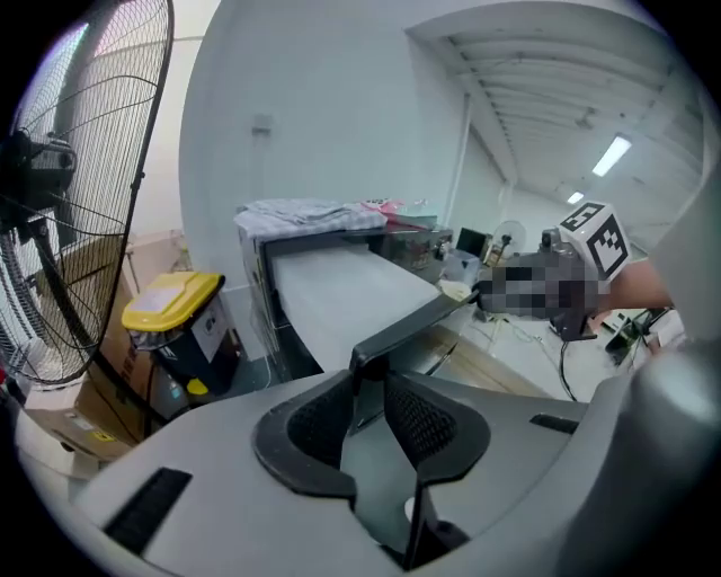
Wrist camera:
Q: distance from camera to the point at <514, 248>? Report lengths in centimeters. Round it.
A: 286 cm, roughly.
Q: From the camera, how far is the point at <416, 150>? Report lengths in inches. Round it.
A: Estimated at 46 in.
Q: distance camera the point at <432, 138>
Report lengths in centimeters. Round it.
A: The depth is 120 cm.
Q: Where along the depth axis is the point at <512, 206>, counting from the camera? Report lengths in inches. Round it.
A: Close to 145 in.
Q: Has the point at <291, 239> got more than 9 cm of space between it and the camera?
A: Yes
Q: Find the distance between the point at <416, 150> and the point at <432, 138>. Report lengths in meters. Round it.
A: Best guess: 0.29 m.
